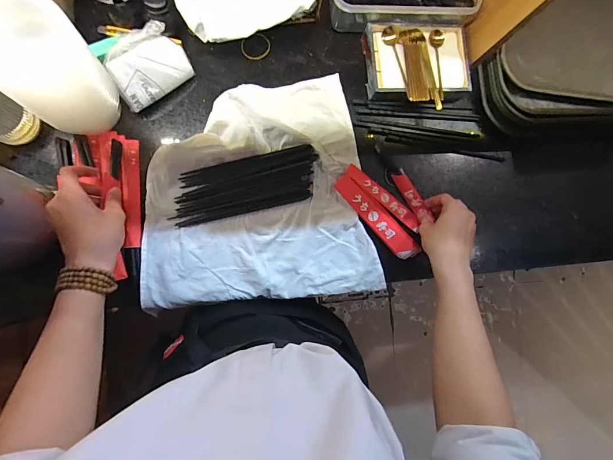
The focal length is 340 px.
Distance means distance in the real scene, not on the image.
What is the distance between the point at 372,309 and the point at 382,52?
1.074m

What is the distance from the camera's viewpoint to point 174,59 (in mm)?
506

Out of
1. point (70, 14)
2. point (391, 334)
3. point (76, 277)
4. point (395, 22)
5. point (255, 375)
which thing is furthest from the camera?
point (391, 334)

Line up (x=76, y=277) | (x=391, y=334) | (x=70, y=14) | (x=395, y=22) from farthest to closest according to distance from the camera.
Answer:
(x=391, y=334)
(x=395, y=22)
(x=70, y=14)
(x=76, y=277)

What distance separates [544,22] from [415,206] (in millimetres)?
395

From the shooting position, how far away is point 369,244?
569 mm

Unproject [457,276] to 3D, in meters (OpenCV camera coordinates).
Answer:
(0.204, 0.063, 0.452)

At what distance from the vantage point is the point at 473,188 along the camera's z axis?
24.27 inches

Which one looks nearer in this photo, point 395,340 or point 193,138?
point 193,138

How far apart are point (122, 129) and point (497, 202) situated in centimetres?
66.0

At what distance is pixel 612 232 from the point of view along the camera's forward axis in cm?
61.5

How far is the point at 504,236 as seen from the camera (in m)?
0.616

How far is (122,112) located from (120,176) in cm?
10.0

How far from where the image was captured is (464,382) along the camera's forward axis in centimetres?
39.6

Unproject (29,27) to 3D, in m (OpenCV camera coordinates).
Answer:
(-0.310, -0.226, 0.381)

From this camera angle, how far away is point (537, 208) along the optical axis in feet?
2.063

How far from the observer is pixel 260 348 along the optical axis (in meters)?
0.361

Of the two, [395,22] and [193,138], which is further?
[395,22]

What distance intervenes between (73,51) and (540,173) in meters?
0.765

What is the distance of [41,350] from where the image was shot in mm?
361

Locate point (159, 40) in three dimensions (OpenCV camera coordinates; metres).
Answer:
(-0.212, -0.272, 0.486)

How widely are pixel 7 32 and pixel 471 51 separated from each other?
2.209 ft

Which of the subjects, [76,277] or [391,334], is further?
[391,334]
